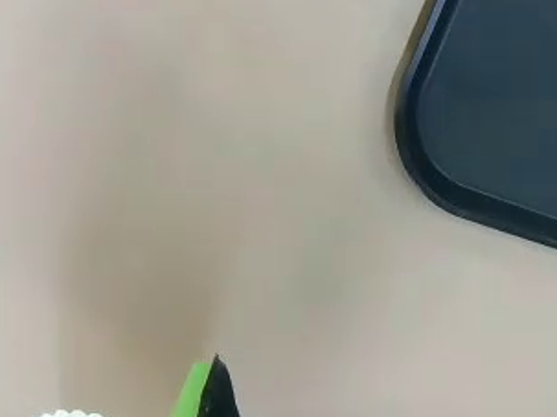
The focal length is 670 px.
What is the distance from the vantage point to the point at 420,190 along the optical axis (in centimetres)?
34.8

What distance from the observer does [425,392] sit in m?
0.40

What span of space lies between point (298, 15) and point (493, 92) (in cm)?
10.9

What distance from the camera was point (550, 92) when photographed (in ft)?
1.08

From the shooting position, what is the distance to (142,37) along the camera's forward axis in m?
0.32

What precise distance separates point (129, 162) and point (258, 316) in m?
0.11

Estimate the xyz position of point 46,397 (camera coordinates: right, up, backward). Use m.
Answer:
(-0.148, -0.120, -0.395)

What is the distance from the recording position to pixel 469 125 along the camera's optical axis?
334 millimetres

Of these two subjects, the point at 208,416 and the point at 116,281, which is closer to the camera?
the point at 208,416

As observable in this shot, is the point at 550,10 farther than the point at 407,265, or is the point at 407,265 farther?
the point at 407,265

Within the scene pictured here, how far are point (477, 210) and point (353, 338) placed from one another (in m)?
0.10

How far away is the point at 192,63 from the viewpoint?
322 millimetres

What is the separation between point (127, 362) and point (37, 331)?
57 mm

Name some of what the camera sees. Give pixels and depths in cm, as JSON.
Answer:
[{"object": "table", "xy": [135, 147], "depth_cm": 33.7}]

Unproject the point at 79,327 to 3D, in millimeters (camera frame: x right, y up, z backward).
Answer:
(-117, -71, -376)

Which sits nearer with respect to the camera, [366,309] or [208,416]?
[208,416]

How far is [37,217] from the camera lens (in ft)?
1.15

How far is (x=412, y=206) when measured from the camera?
0.35 meters
